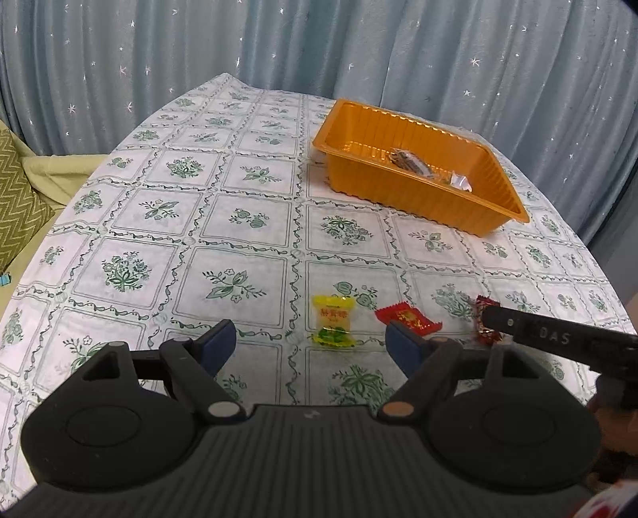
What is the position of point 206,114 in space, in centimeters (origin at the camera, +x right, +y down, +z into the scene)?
(-19.5, -25.7, 48.9)

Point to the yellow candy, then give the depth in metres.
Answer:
(333, 324), 0.212 metres

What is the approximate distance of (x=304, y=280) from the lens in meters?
0.251

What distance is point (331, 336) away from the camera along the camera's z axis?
8.13 inches

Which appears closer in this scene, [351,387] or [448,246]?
[351,387]

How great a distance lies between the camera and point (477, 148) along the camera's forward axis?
1.387 ft

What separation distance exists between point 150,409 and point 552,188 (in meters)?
1.459

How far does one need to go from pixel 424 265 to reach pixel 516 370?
0.226 m

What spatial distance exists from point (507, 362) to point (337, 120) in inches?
14.82

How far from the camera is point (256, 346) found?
0.200 m

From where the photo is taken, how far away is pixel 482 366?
0.079 m

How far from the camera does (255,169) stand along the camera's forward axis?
0.365 metres

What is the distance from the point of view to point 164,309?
20.5cm

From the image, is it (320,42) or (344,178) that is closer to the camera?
(344,178)

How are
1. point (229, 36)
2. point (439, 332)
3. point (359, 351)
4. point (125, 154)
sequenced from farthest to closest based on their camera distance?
1. point (229, 36)
2. point (125, 154)
3. point (439, 332)
4. point (359, 351)

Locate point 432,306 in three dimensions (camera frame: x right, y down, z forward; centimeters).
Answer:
(11.0, 4.9, 25.1)

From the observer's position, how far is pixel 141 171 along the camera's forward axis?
32.9 centimetres

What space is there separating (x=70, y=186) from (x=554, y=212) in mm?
1306
